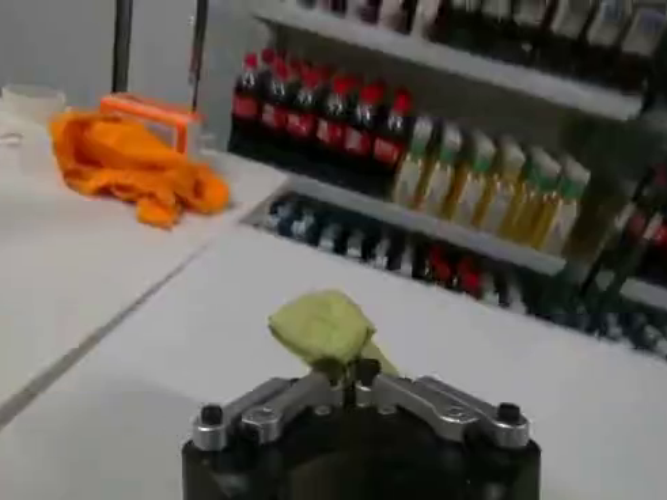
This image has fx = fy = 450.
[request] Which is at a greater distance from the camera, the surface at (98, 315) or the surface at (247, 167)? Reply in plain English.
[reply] As for the surface at (98, 315) and the surface at (247, 167), the farther away is the surface at (247, 167).
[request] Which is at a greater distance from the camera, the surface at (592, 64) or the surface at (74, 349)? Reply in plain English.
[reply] As for the surface at (592, 64) and the surface at (74, 349), the farther away is the surface at (592, 64).
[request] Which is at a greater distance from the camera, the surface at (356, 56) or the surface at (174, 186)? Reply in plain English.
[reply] As for the surface at (356, 56) and the surface at (174, 186), the farther away is the surface at (356, 56).
